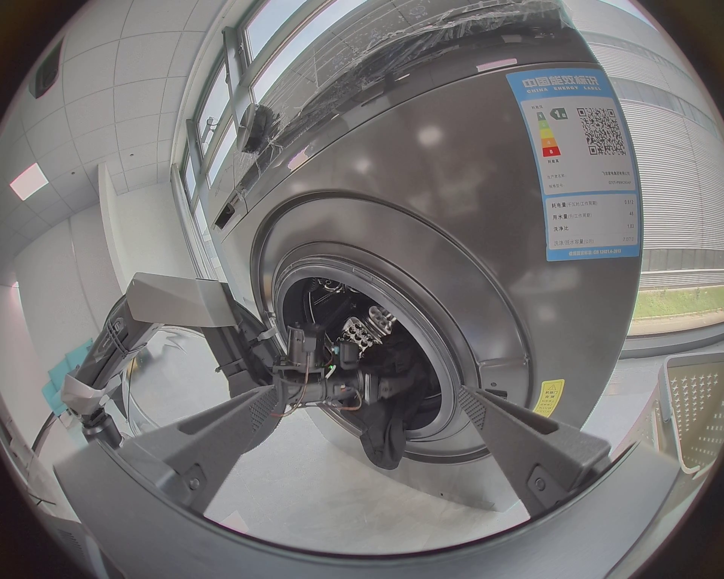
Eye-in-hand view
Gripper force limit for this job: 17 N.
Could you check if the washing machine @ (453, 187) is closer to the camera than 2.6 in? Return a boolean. False
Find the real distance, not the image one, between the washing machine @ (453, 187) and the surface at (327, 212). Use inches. 4.4 in.
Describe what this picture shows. A wide-angle view shows a robot arm reaching into the round opening of a dark grey front-loading washing machine, with dark cloth hanging over the rim, in a bright room with large windows.
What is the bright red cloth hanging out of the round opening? The cloth is black, not red
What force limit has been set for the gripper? The gripper force limit is 17 N.
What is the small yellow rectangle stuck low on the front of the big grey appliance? A sticker or label
